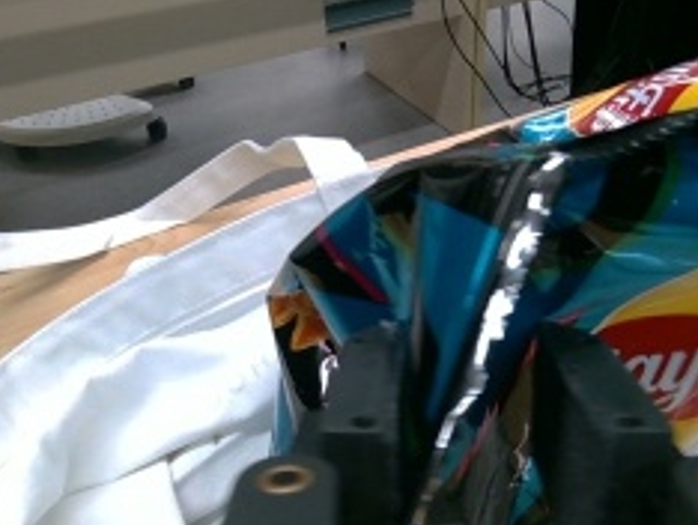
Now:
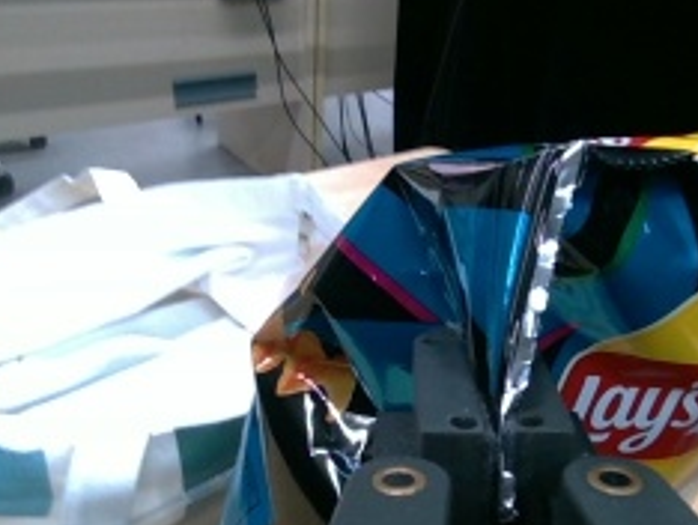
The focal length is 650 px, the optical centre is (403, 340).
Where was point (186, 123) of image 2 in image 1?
[330, 52]
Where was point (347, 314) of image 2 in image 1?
moved
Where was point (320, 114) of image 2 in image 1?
[482, 30]
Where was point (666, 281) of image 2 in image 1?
moved
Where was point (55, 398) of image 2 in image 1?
hidden
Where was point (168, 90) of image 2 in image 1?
[319, 15]
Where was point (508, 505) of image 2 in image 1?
moved
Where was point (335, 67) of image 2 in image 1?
out of view
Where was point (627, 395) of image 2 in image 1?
moved
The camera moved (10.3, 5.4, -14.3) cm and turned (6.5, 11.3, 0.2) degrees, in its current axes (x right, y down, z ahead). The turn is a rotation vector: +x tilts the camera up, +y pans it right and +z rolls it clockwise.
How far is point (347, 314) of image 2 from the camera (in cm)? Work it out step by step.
Same point in image 1: it moved, so can't triangulate
Estimated depth ≈ 13.9 cm
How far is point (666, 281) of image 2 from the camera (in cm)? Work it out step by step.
Same point in image 1: it moved, so can't triangulate
Estimated depth ≈ 11.2 cm
